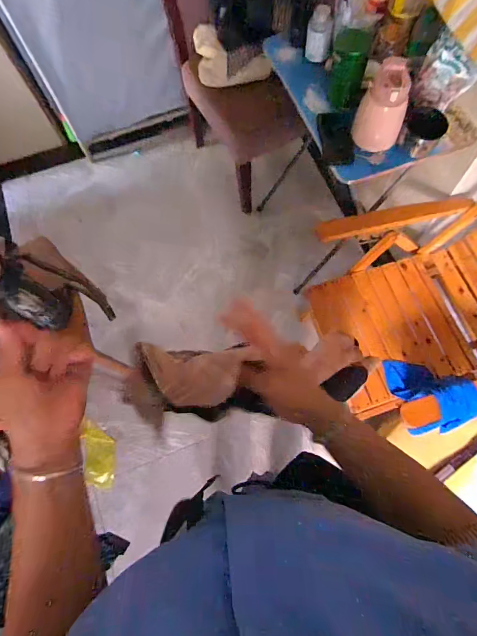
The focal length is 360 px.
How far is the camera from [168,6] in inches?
57.68

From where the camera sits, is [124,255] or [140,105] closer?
[140,105]

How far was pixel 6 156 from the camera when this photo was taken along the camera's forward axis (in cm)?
202.3

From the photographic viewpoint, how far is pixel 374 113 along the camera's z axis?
86.7 centimetres

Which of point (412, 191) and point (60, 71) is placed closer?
point (412, 191)

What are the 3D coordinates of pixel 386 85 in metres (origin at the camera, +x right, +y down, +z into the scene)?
(0.335, -0.523, 0.806)

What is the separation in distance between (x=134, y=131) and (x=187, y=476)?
1693 millimetres

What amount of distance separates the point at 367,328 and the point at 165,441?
2.945 feet

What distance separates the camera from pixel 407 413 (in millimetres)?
1041

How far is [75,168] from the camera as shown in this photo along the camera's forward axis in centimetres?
205.5

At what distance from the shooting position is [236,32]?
1.33 metres

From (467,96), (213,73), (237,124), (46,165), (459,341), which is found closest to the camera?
(467,96)

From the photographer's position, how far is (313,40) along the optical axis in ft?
3.56

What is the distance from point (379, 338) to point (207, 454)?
85.2cm

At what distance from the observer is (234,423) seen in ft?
5.11

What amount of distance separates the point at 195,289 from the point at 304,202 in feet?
2.17

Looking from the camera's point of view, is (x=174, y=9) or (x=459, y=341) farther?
(x=174, y=9)

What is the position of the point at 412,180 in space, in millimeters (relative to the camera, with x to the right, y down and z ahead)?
(602, -475, 1228)

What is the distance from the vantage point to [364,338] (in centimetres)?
121.6

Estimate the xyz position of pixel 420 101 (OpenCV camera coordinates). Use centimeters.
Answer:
(50.1, -59.6, 98.1)

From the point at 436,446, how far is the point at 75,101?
6.424ft

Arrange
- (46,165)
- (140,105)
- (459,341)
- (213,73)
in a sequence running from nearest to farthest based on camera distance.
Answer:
(459,341), (213,73), (140,105), (46,165)

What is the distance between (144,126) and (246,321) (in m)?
1.14
